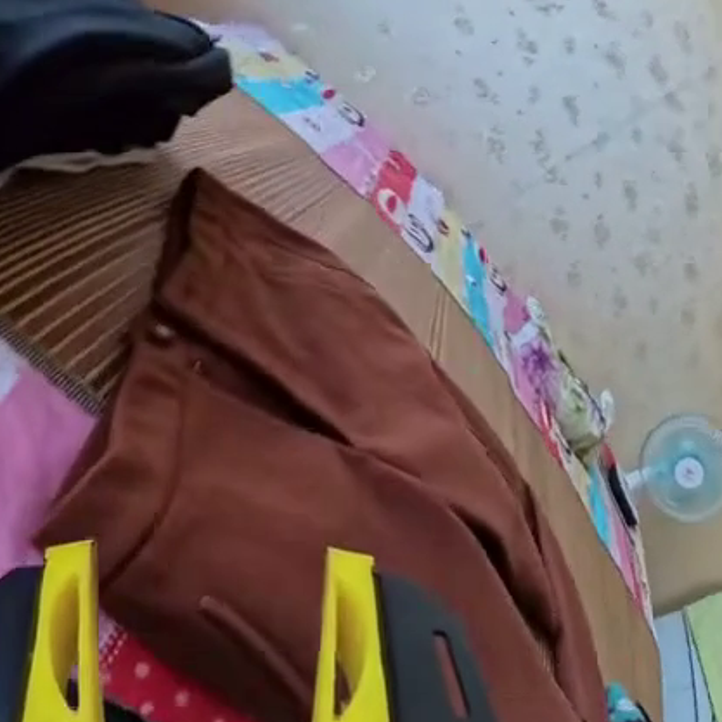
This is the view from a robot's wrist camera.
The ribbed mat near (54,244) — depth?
Roughly 32.7 cm.
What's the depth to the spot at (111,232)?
38.5 cm.
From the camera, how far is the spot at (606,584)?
The spot at (606,584) sits about 116.5 cm away.
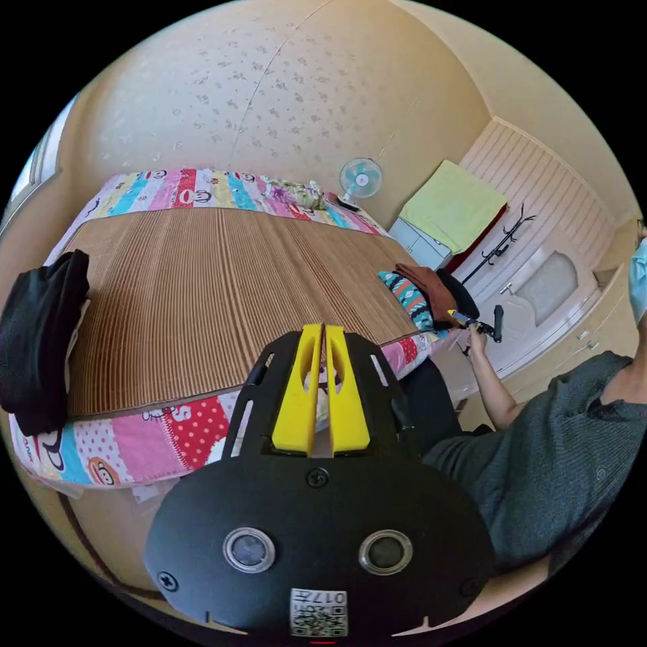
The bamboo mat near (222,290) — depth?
Roughly 50.4 cm.
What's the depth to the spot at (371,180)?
140.6 cm.
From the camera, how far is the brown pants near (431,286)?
The brown pants near (431,286) sits about 89.5 cm away.
